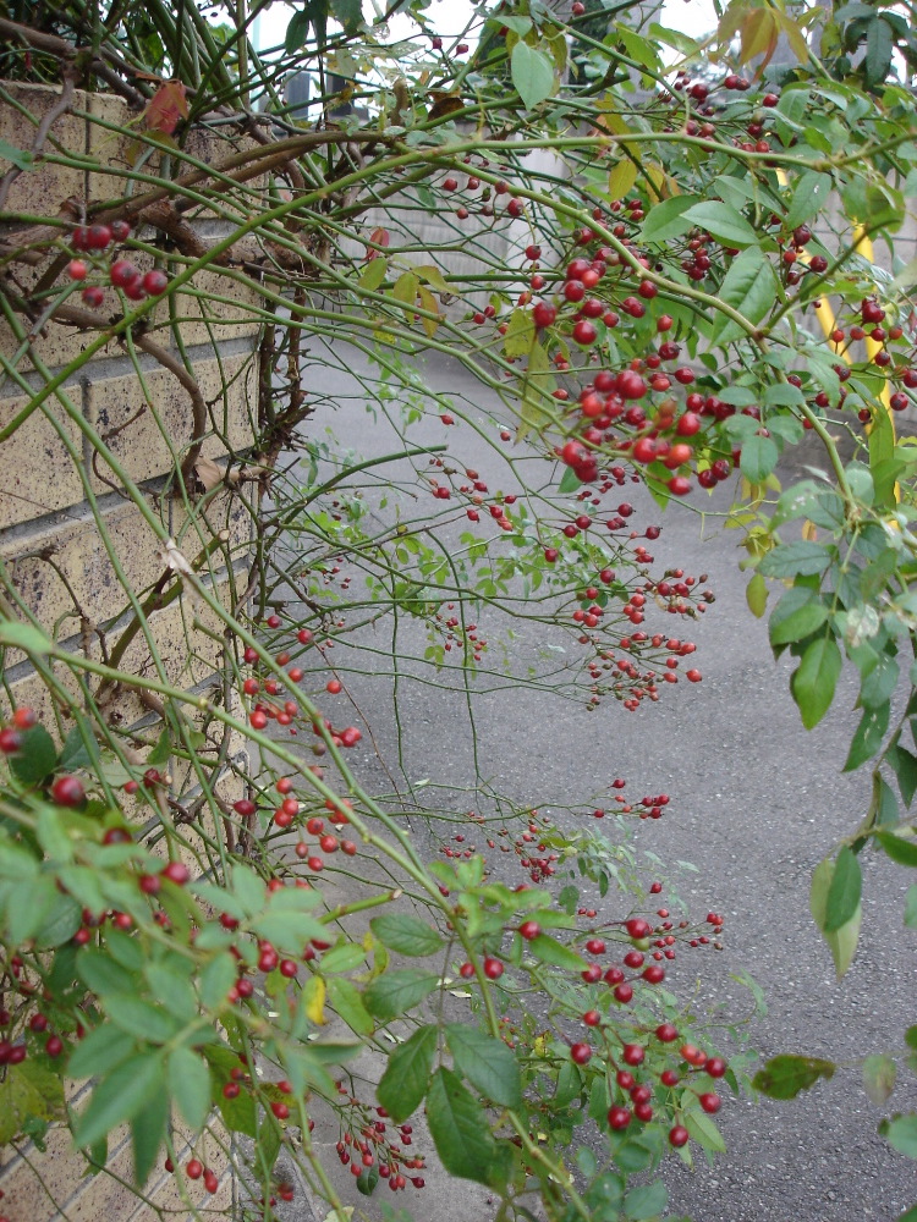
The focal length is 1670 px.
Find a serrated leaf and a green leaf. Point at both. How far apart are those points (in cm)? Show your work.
Serrated leaf: at (459, 1128), depth ≈ 63.1 cm
Green leaf: at (819, 913), depth ≈ 69.2 cm
Difference in the image plane ≈ 16.5 cm
Depth difference = 69.2 - 63.1 = 6.1 cm
Distance = √(difference in the image plane² + depth difference²) = √(16.5² + 6.1²) = 17.6 cm
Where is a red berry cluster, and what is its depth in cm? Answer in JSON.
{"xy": [114, 269], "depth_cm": 70.9}
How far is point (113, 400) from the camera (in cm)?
97.7
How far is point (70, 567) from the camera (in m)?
0.964
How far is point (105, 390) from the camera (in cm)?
96.8
